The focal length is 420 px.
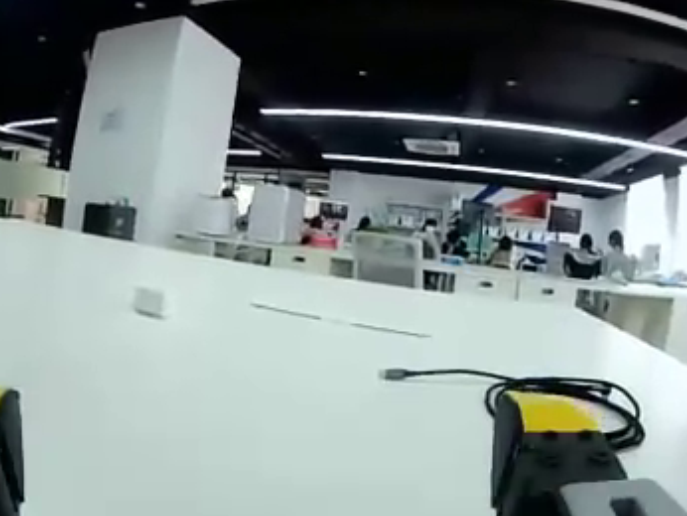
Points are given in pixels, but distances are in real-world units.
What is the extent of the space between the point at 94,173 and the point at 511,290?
334.4 centimetres

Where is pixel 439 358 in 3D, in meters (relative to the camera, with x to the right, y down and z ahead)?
(0.124, 0.125, 0.508)

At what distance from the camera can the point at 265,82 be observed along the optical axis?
4.590 meters

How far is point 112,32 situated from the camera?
3.044 m

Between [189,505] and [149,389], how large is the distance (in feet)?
0.463

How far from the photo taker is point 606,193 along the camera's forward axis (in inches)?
218.72

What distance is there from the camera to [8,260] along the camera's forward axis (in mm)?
617

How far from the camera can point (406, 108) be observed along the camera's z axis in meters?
5.000

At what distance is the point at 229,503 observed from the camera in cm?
17.8

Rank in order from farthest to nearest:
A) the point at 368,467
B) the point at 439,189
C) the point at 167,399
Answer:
the point at 439,189 → the point at 167,399 → the point at 368,467

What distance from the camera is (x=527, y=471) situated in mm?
78

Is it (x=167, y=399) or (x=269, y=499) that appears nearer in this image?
(x=269, y=499)

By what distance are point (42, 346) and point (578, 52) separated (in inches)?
166.66

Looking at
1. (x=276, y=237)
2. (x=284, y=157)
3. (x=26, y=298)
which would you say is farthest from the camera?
(x=284, y=157)

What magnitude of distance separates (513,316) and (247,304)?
0.587 m

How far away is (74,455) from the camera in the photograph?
0.174 metres

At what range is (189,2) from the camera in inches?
113.25

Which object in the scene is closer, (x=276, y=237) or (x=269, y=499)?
(x=269, y=499)

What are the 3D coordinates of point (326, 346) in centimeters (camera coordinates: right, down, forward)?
(-1.8, 10.7, 50.4)

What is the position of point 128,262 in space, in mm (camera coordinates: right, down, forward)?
(-504, 19, 897)

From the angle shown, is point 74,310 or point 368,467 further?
point 74,310

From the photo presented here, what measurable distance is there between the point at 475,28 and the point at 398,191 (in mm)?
2853

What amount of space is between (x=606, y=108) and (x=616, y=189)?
6.431 ft
